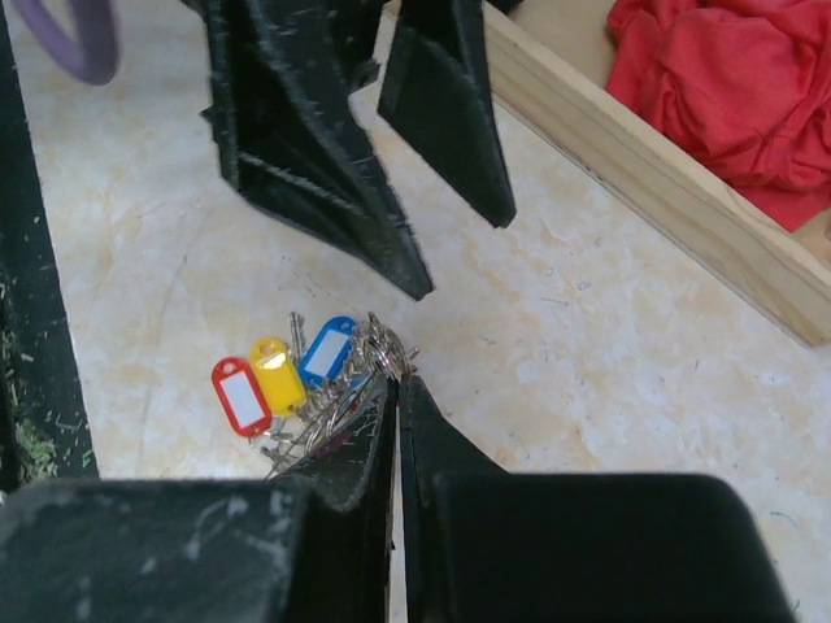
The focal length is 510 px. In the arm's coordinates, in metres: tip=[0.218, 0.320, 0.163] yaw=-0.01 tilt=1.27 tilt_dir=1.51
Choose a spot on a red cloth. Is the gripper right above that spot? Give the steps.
Red cloth: at (729, 77)
Going straight down, the gripper lands at: (361, 452)
Gap right in the picture ≈ 0.223 m
Gap up in the picture ≈ 0.232 m
Picture right, in the arm's axes = (cos(yaw), sin(yaw)) = (cos(-0.01), sin(-0.01)) = (1.000, -0.010)
Picture up, in the arm's axes = (-sin(yaw), cos(yaw)) = (0.010, 1.000)
Move = gap right * picture right + gap up * picture up = 0.223 * (1.000, -0.010) + 0.232 * (0.010, 1.000) = (0.225, 0.230) m
Goal = tip + move = (0.218, 0.320) + (0.225, 0.230) = (0.443, 0.550) m
Length of the move = sqrt(0.225^2 + 0.230^2) = 0.322 m
Lined up (within 0.02 m)? 0.322 >= 0.02, so no
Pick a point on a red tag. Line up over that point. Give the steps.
Red tag: at (235, 383)
Going straight down, the gripper lands at: (361, 452)
Gap right in the picture ≈ -0.072 m
Gap up in the picture ≈ 0.035 m
Picture right, in the arm's axes = (cos(yaw), sin(yaw)) = (cos(-0.01), sin(-0.01)) = (1.000, -0.010)
Picture up, in the arm's axes = (-sin(yaw), cos(yaw)) = (0.010, 1.000)
Move = gap right * picture right + gap up * picture up = -0.072 * (1.000, -0.010) + 0.035 * (0.010, 1.000) = (-0.072, 0.036) m
Goal = tip + move = (0.218, 0.320) + (-0.072, 0.036) = (0.146, 0.356) m
Length of the move = sqrt((-0.072)^2 + 0.036^2) = 0.080 m
Lined up before the move (within 0.02 m)? 0.080 >= 0.02, so no
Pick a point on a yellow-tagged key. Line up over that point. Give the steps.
Yellow-tagged key: at (275, 373)
Going straight down, the gripper lands at: (361, 452)
Gap right in the picture ≈ -0.050 m
Gap up in the picture ≈ 0.041 m
Picture right, in the arm's axes = (cos(yaw), sin(yaw)) = (cos(-0.01), sin(-0.01)) = (1.000, -0.010)
Picture up, in the arm's axes = (-sin(yaw), cos(yaw)) = (0.010, 1.000)
Move = gap right * picture right + gap up * picture up = -0.050 * (1.000, -0.010) + 0.041 * (0.010, 1.000) = (-0.050, 0.042) m
Goal = tip + move = (0.218, 0.320) + (-0.050, 0.042) = (0.168, 0.362) m
Length of the move = sqrt((-0.050)^2 + 0.042^2) = 0.065 m
Lined up before the move (within 0.02 m)? 0.065 >= 0.02, so no
